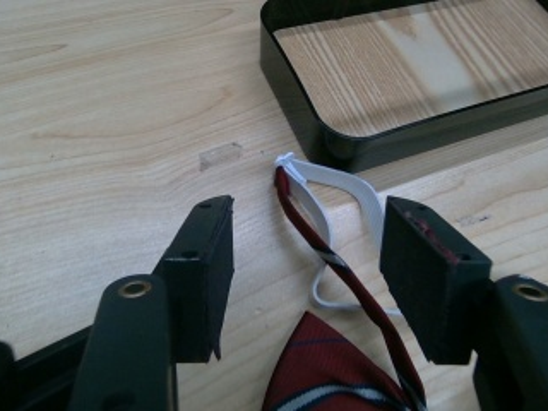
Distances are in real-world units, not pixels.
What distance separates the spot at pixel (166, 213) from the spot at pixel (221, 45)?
11.0 cm
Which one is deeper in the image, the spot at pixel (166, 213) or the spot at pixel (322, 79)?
the spot at pixel (322, 79)
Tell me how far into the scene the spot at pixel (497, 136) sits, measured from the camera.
20.4 cm
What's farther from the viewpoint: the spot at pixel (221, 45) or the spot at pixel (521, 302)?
the spot at pixel (221, 45)
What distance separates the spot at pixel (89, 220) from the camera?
16.0 cm
